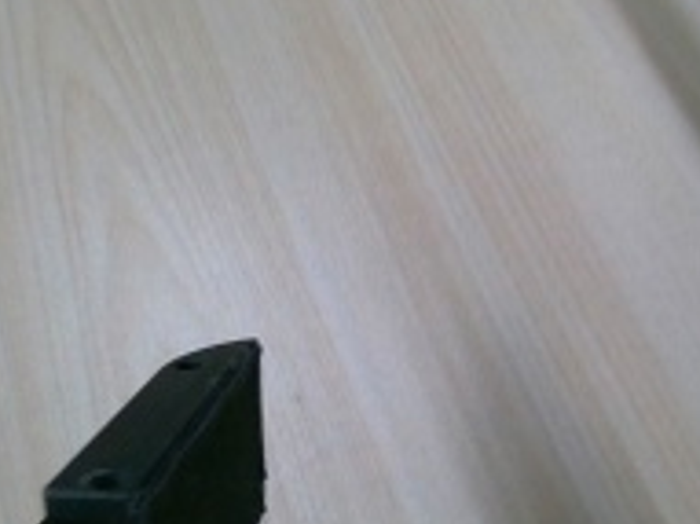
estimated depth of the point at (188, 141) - 200 mm.
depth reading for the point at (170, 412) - 84 mm.
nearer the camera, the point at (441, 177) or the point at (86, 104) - The point at (441, 177).
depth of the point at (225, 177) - 193 mm.
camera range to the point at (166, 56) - 210 mm.
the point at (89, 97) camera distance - 213 mm.
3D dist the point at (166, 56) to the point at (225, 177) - 40 mm.
